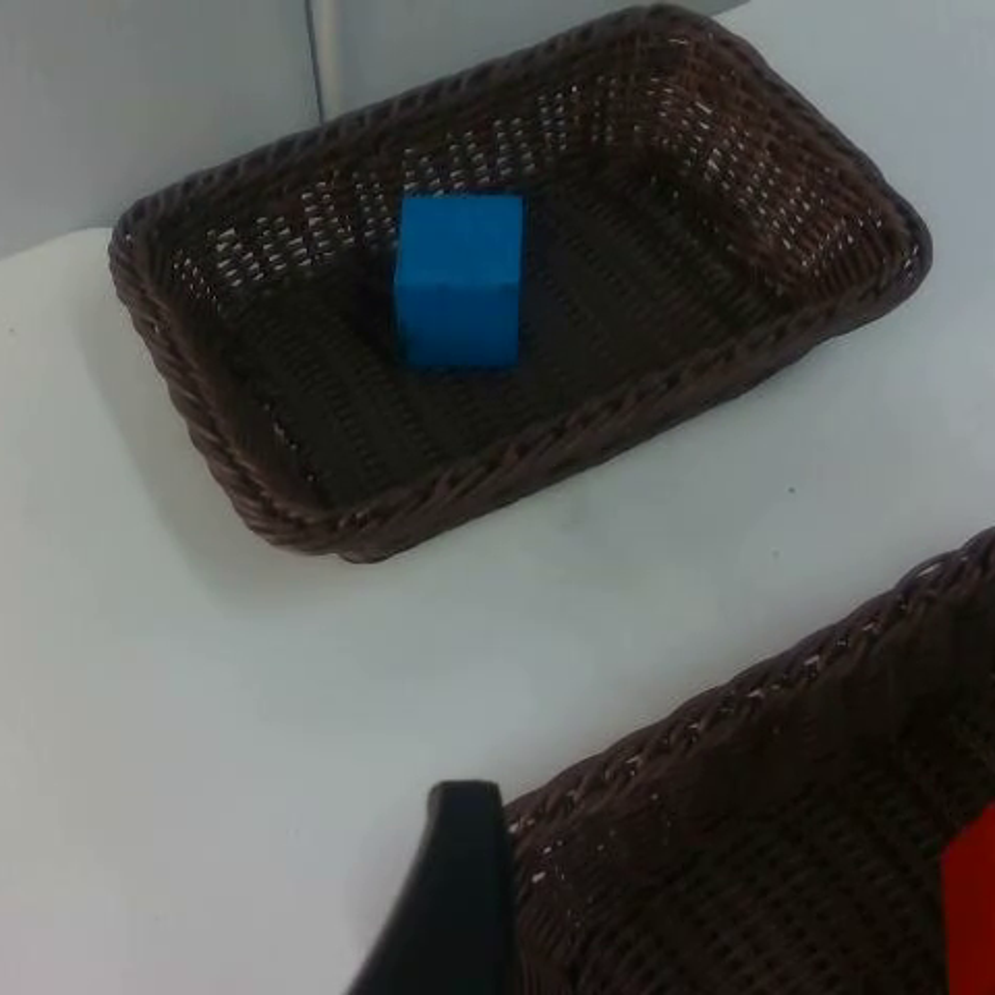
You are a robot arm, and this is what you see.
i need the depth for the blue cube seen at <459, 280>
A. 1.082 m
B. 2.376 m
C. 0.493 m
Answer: C
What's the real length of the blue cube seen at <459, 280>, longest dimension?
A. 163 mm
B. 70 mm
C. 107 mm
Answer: B
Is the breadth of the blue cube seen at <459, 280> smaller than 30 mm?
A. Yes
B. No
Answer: B
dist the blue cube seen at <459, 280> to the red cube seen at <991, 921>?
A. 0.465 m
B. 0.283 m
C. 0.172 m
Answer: B
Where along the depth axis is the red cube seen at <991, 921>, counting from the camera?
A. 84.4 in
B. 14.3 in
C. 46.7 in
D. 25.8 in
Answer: B
